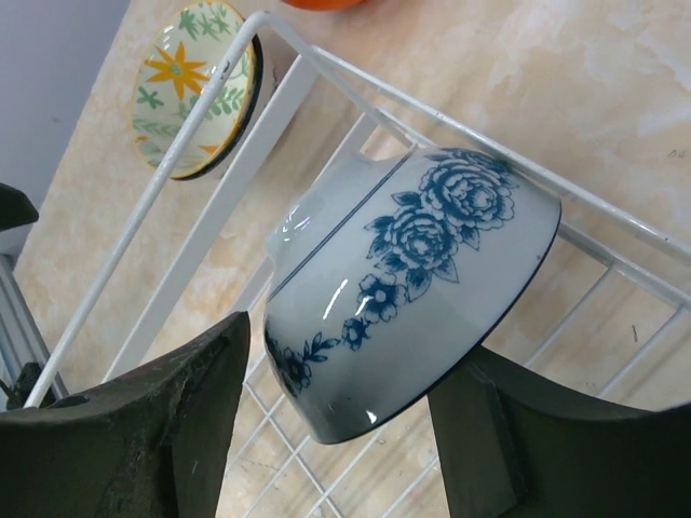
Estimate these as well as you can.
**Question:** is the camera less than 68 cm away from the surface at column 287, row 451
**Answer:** Yes.

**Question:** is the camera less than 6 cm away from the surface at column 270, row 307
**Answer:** No.

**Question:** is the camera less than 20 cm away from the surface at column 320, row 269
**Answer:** Yes.

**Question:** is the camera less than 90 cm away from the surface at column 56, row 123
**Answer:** Yes.

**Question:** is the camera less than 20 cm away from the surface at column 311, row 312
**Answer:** Yes.

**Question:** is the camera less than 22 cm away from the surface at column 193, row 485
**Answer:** Yes.

